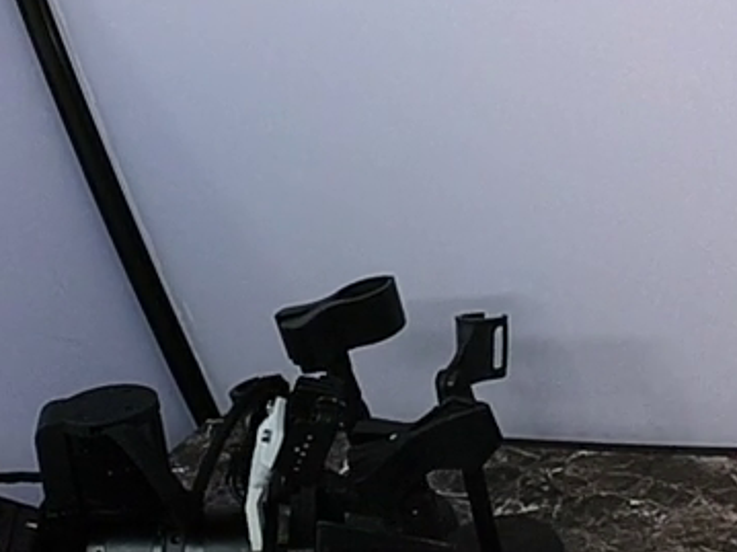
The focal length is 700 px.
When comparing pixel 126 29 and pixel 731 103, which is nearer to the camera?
pixel 731 103

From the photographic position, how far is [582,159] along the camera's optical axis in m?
0.563

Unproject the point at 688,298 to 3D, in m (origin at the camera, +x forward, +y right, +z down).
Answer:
(0.560, 0.274, 0.017)

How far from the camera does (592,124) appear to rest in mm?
545

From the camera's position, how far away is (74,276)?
872mm

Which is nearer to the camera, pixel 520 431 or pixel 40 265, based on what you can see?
pixel 520 431

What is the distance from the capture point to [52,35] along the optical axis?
0.828 metres

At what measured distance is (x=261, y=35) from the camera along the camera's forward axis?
677mm

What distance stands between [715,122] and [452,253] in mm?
278

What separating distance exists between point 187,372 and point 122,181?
11.38 inches

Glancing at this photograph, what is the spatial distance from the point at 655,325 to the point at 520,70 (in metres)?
0.248

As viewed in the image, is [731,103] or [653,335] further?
[653,335]

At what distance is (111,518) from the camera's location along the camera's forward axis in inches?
13.73

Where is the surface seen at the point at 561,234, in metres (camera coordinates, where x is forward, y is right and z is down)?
(0.602, 0.169, -0.036)

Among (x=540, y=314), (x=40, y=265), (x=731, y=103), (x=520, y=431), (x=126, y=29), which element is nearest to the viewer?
(x=731, y=103)

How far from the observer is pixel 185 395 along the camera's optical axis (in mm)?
993

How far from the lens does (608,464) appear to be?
61.2cm

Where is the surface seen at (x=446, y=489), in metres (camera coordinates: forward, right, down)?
(0.654, 0.077, 0.204)

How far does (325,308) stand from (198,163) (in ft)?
1.194

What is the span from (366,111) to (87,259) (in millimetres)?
460

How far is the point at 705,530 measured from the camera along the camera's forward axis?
0.493 meters

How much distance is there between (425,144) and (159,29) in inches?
13.71

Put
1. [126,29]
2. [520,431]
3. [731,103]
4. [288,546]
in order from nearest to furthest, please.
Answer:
1. [288,546]
2. [731,103]
3. [520,431]
4. [126,29]
